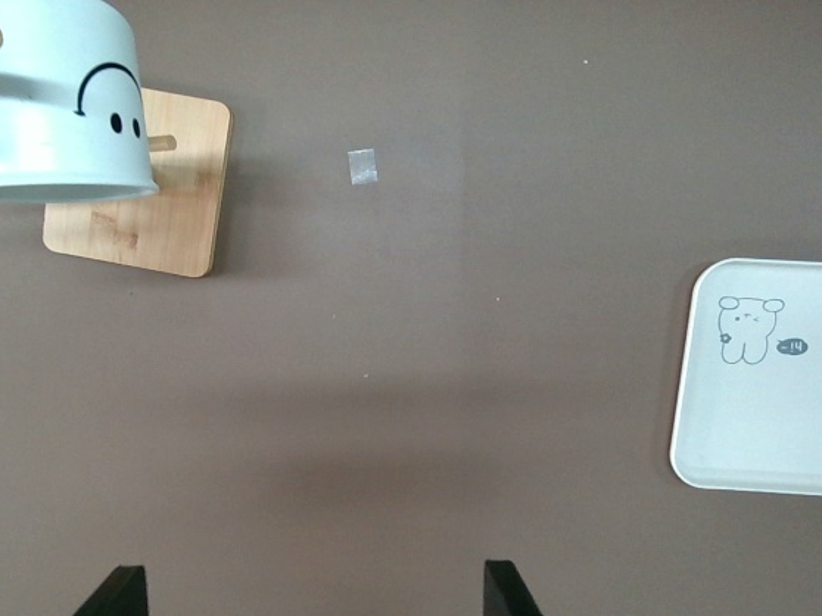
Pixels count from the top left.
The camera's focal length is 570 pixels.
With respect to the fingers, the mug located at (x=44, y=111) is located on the left.
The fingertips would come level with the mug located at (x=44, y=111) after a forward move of 0.099 metres.
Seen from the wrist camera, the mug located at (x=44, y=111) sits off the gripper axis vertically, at 0.164 metres up.
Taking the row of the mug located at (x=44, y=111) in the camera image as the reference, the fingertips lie below it.
